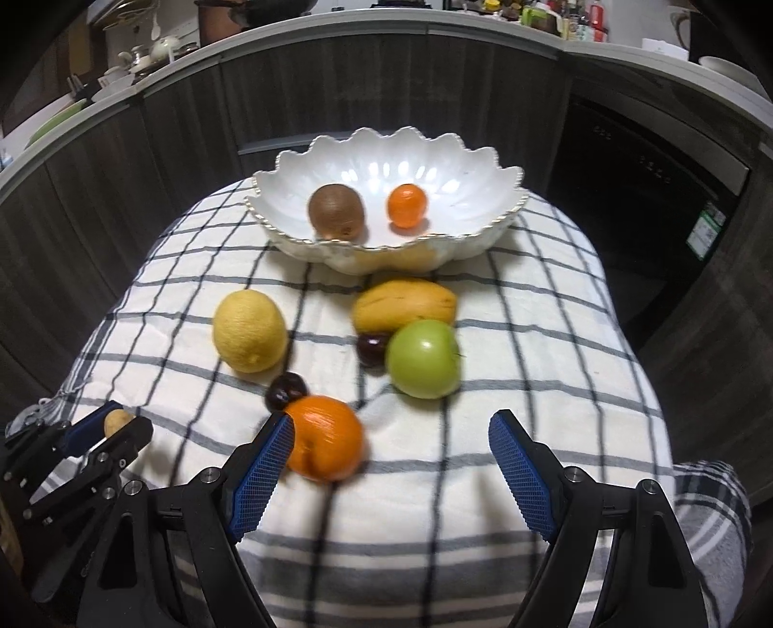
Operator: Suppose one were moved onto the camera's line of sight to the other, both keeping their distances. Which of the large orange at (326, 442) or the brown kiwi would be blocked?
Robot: the brown kiwi
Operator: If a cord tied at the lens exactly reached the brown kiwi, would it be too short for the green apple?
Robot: no
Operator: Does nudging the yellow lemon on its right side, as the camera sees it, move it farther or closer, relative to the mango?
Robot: farther
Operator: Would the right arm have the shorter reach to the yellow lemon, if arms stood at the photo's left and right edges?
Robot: no
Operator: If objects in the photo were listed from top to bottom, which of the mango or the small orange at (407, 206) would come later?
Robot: the mango
